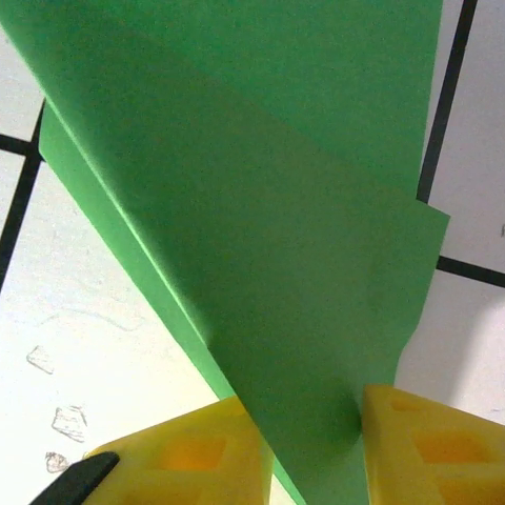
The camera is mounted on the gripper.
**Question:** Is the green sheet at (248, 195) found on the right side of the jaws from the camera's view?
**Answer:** no

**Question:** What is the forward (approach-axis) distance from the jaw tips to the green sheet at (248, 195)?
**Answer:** 0.7cm

